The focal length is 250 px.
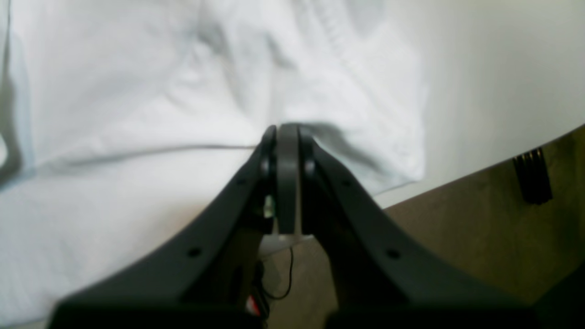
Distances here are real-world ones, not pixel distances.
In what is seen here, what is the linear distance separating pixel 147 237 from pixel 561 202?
57.66 inches

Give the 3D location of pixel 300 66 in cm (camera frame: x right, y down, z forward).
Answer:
(0.4, -4.6, 11.6)

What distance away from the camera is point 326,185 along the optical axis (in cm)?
8.6

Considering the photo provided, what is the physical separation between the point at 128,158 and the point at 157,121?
24 mm

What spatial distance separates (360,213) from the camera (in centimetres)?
7.1

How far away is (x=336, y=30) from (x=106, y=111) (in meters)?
0.121

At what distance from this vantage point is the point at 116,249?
5.21 inches

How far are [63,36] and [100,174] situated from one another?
68 mm

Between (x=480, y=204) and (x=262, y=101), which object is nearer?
(x=262, y=101)

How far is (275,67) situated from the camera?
116 millimetres

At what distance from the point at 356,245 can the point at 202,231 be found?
4.0 centimetres

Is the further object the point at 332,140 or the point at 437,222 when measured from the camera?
the point at 437,222

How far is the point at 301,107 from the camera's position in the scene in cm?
11.3

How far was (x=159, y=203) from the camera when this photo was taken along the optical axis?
0.429 feet

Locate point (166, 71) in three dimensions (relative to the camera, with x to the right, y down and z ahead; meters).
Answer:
(-0.063, -0.046, 0.124)

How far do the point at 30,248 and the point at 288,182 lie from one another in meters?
0.147

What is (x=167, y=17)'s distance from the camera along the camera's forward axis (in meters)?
0.119

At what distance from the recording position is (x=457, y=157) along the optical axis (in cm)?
13.8

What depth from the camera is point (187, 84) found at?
126 millimetres

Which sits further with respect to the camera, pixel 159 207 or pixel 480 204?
pixel 480 204

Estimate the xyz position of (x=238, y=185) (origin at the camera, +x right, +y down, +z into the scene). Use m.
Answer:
(-0.018, 0.007, 0.083)
